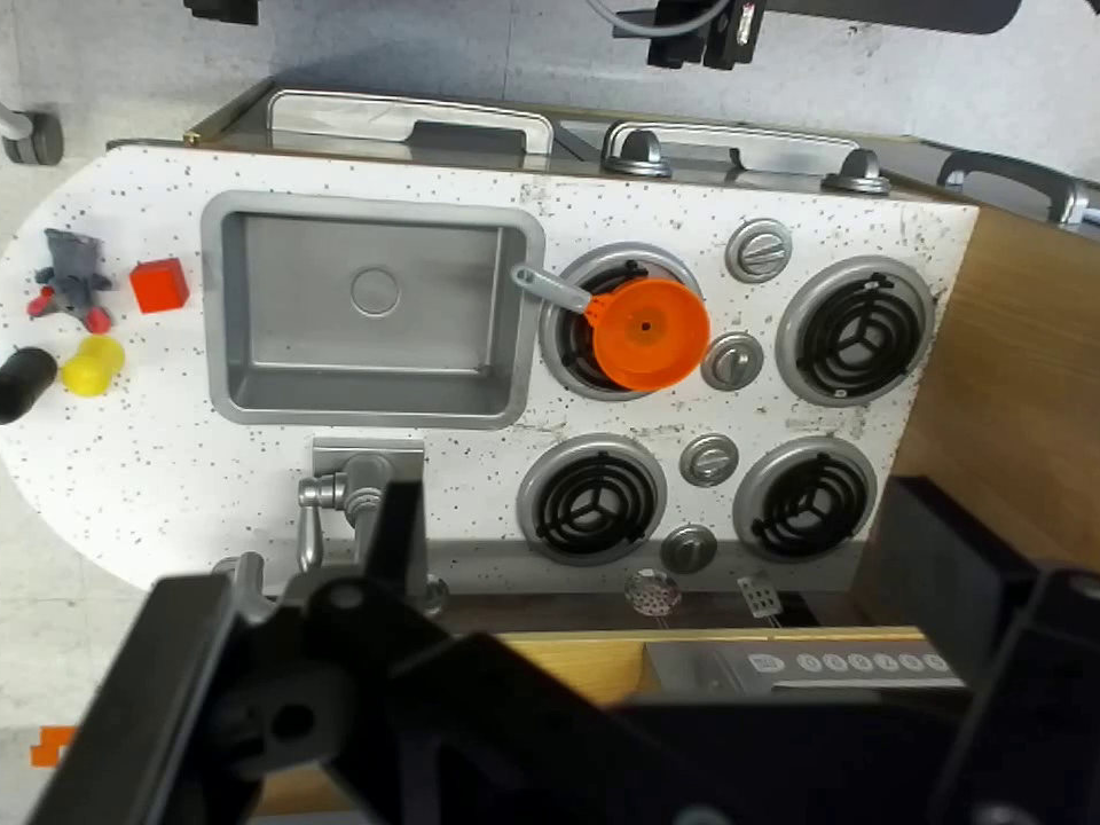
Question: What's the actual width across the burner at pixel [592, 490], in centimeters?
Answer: Looks like 12.9 centimeters.

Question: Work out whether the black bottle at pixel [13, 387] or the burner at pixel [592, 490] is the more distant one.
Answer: The burner lies farther out.

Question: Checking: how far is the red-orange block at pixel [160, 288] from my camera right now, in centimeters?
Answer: Its depth is about 58.3 centimeters.

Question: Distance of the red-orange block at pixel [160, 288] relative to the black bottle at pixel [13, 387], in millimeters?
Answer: Straight line: 125 millimeters.

